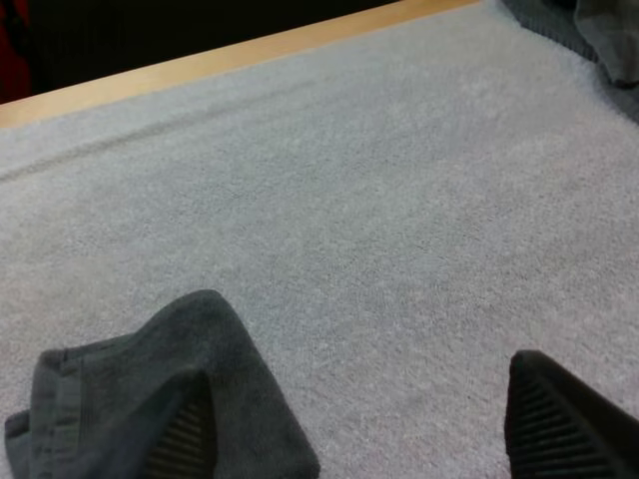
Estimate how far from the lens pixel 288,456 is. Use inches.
11.8
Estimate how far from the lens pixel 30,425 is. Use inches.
12.5
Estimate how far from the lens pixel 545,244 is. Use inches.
14.9
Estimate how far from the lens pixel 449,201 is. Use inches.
16.2
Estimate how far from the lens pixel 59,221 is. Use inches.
17.0
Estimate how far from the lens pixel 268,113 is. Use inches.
19.8
